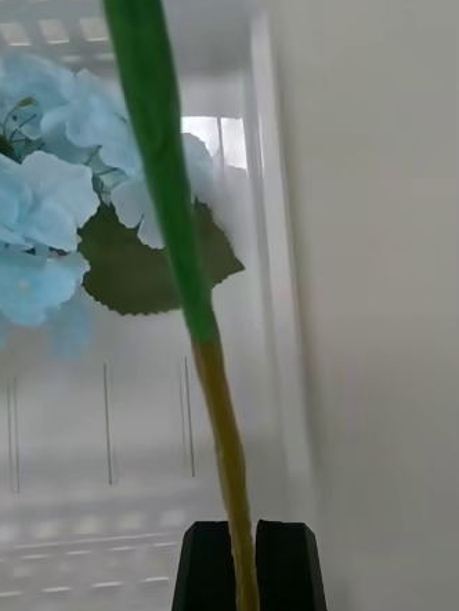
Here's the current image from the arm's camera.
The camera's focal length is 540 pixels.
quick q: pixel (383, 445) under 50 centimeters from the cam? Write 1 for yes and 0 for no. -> 1
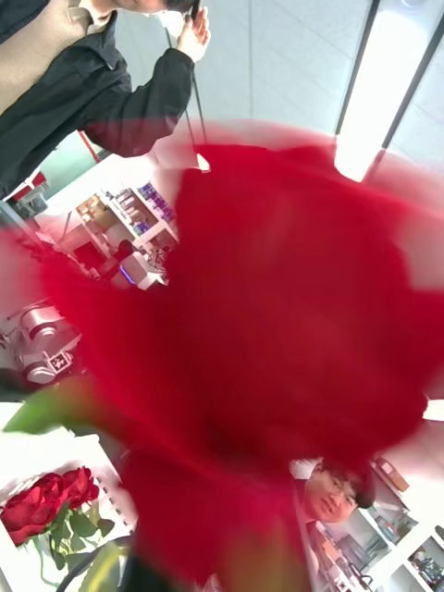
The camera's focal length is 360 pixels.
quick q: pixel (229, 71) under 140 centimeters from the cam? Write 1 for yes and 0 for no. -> 0
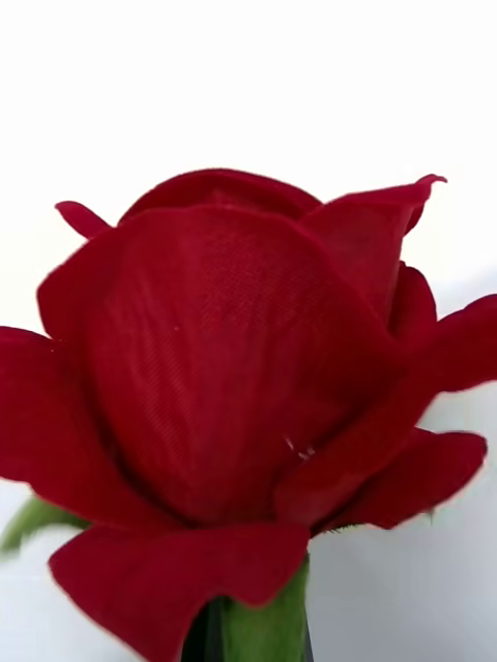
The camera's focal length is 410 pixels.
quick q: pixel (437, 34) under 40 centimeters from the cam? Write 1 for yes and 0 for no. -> 1
